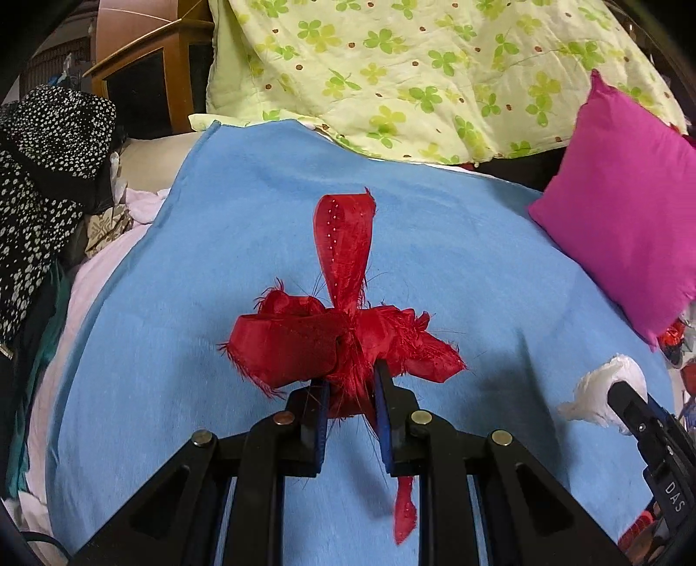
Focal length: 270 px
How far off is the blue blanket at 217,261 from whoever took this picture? 29.9 cm.
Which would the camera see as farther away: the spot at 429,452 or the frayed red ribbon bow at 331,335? The frayed red ribbon bow at 331,335.
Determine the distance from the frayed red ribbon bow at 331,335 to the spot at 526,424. 21.0 cm.
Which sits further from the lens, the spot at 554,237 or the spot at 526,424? The spot at 554,237.
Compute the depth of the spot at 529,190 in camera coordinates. 55.6 cm.
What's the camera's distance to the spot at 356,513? 14.4 cm.
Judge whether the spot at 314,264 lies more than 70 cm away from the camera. No.
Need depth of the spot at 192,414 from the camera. 18.1 cm.
